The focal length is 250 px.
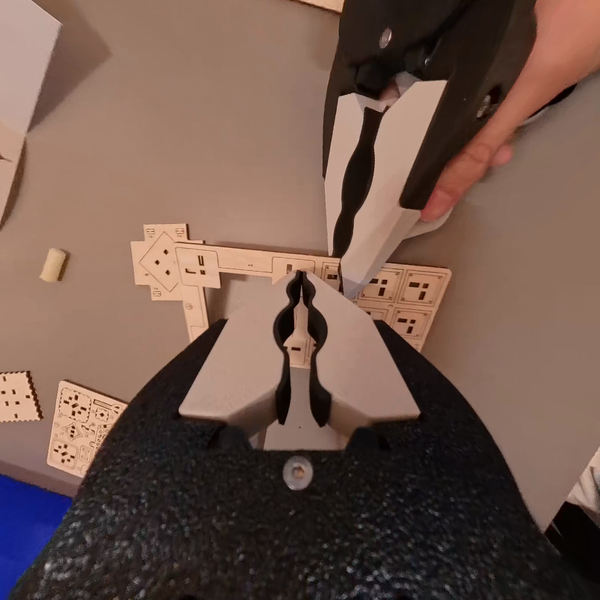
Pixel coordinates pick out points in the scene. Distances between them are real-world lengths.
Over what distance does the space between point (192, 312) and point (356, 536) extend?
0.165m

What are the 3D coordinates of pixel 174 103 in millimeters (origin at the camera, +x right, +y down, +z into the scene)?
(-87, -136, 174)

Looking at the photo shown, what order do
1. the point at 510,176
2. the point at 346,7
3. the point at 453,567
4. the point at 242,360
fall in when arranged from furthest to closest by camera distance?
the point at 510,176
the point at 346,7
the point at 242,360
the point at 453,567

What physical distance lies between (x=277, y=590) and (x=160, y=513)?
0.023m

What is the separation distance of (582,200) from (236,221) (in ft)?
0.744

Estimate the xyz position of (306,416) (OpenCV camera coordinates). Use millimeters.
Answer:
(5, 95, 205)

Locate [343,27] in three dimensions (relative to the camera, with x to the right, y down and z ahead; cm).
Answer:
(2.0, -12.6, 11.7)

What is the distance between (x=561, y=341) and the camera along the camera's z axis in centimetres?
17.5

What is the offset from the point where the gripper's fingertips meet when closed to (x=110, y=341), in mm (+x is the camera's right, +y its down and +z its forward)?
(-159, 49, 58)

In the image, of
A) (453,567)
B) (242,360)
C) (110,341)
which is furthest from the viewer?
(110,341)

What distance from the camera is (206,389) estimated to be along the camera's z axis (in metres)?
0.071

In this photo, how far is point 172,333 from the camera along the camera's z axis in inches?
8.03

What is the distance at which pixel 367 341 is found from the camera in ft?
0.287

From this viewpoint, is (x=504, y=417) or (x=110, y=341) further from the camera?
(x=110, y=341)

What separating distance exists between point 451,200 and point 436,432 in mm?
104

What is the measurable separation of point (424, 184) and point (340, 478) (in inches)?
4.05

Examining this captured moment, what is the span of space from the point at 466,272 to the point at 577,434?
14.8 centimetres

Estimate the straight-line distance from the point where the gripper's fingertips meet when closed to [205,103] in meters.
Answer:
0.138

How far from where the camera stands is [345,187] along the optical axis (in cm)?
13.4

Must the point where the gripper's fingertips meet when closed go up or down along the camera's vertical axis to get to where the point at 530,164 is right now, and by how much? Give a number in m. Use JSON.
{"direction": "up", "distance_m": 0.071}

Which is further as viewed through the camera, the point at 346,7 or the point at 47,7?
the point at 47,7

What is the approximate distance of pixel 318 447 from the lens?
208 millimetres

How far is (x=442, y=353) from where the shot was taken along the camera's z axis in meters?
0.185

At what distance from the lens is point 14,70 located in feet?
0.516

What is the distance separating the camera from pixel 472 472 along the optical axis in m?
0.054

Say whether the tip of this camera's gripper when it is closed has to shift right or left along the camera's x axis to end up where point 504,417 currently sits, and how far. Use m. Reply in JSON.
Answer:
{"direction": "right", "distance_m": 0.153}

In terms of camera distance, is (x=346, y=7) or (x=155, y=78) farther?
(x=155, y=78)
